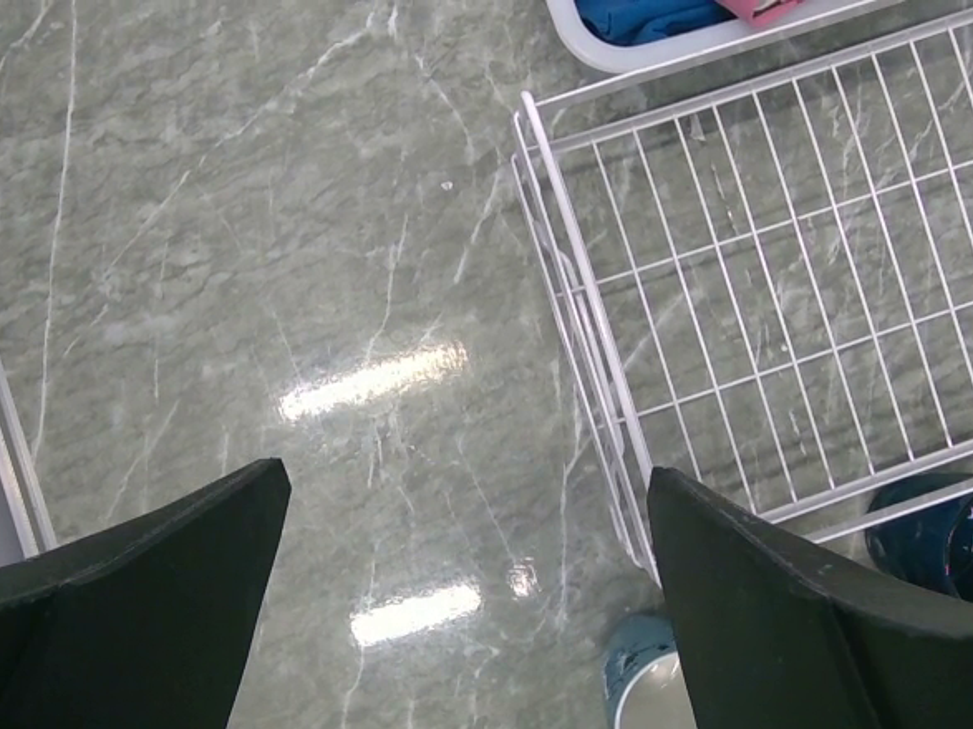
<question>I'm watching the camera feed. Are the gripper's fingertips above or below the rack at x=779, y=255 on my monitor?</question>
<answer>below</answer>
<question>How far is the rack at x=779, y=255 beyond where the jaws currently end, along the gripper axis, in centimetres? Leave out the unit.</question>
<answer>28.3</answer>
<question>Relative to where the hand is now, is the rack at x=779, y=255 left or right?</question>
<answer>right</answer>
